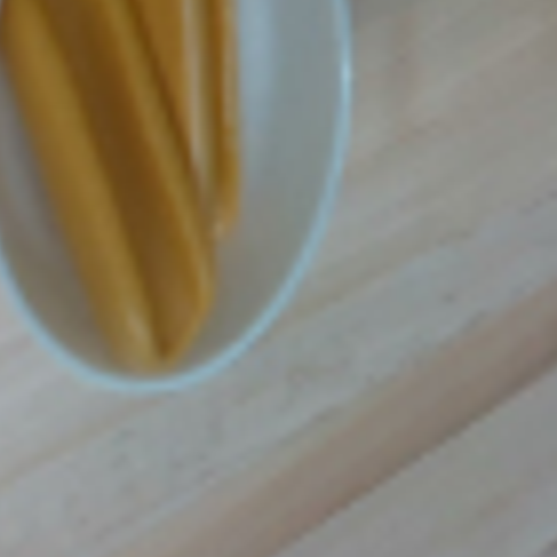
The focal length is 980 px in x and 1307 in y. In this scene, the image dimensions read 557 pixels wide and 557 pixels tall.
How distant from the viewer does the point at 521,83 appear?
0.385 m

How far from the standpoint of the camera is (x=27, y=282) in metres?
0.287

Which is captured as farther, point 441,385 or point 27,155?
point 441,385

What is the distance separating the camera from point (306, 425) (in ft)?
1.270

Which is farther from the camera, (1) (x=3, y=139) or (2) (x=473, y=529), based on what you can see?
(2) (x=473, y=529)

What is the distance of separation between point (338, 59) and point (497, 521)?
0.210 meters

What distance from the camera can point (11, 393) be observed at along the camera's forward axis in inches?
12.62

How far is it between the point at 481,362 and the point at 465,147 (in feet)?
0.248

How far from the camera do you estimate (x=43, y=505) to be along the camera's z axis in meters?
0.339

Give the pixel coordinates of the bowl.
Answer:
(155, 115)

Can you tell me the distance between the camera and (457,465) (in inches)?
16.97

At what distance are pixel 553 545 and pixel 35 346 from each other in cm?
27.6

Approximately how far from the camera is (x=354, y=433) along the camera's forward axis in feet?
1.312

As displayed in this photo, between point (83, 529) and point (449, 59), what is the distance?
0.608 feet

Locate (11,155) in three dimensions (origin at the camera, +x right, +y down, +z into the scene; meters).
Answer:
(-0.078, -0.027, 0.292)

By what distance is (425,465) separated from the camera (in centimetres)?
42.3

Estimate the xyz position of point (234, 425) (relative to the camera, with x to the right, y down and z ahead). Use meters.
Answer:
(-0.017, 0.042, 0.371)
